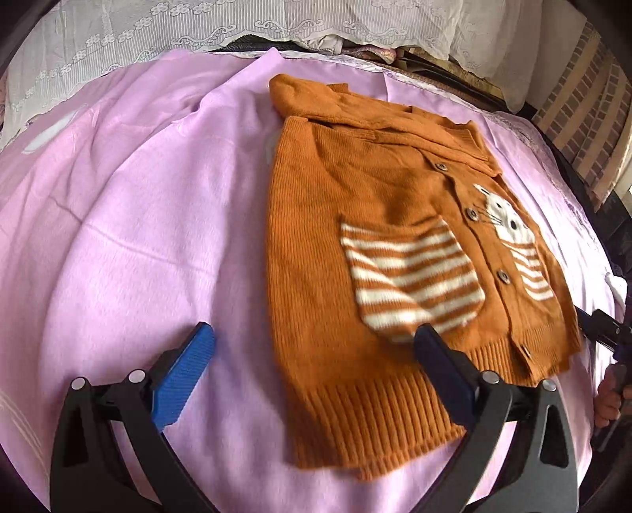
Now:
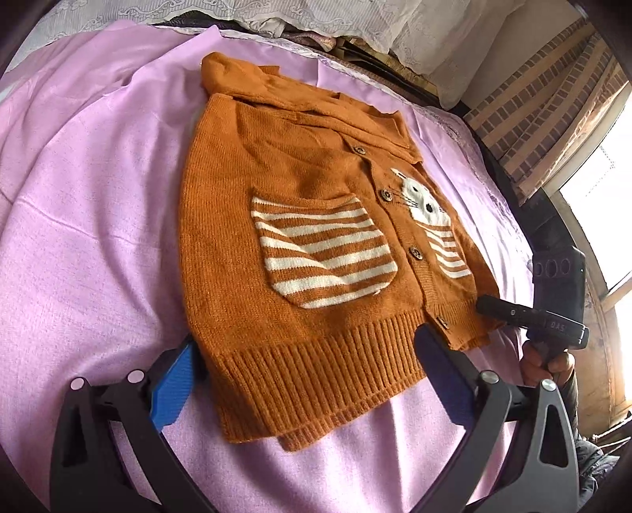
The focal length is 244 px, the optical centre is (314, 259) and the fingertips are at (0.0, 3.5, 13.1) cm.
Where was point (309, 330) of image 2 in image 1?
[395, 365]
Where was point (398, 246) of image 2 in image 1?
[485, 271]
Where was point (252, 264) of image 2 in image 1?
[342, 297]
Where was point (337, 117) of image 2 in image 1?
[415, 132]
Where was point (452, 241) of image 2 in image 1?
[536, 260]
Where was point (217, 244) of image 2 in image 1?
[307, 274]
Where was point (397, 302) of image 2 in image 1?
[483, 332]
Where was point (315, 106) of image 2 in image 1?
[391, 123]
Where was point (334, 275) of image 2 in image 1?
[422, 307]
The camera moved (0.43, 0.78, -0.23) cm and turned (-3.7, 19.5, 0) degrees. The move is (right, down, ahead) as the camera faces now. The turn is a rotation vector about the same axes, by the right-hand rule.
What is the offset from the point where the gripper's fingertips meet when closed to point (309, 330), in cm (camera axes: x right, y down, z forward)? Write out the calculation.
In image 1: (395, 365)
Lens distortion: too large to triangulate
Depth: about 11.0 cm
Right of the camera = (x - centre x) * depth / focal length = (309 - 314) * 11.0 / 244 = -0.2 cm
Down from the camera = (y - centre y) * depth / focal length = (330 - 259) * 11.0 / 244 = 3.2 cm
Offset = (right, down, depth) - fingertips = (-0.2, 3.2, 11.0) - (0.0, 3.5, 13.1) = (-0.2, -0.3, -2.1) cm
Between the fingers? yes
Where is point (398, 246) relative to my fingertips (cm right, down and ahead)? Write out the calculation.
In image 1: (485, 271)
Lens distortion: too large to triangulate
Depth: about 16.5 cm
Right of the camera: about 5.9 cm
Down from the camera: about -0.9 cm
Offset = (right, down, depth) - fingertips = (5.9, -0.9, 16.5) - (0.0, 3.5, 13.1) = (5.9, -4.4, 3.4) cm
Between the fingers? no
